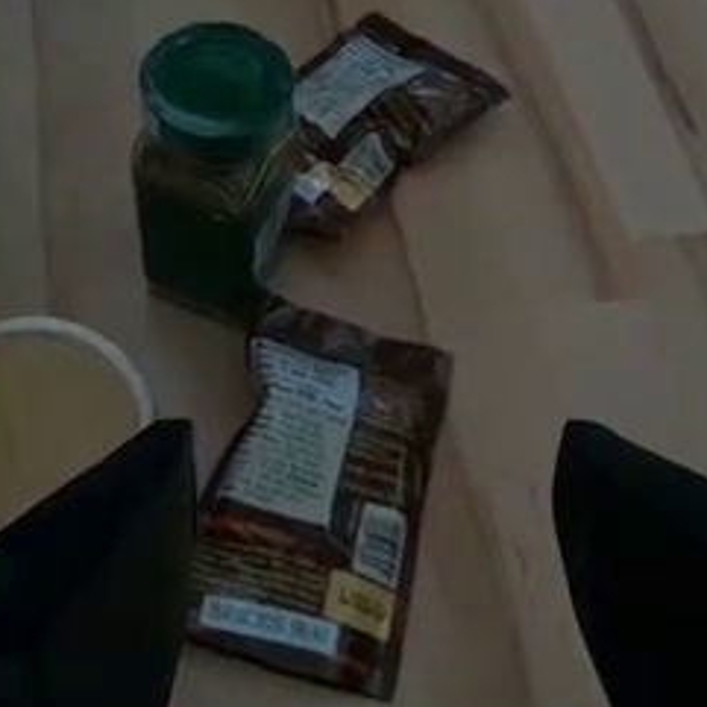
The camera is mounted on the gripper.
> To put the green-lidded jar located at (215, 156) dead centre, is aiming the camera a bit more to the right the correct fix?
no
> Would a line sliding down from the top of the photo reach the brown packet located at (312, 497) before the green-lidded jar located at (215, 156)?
no
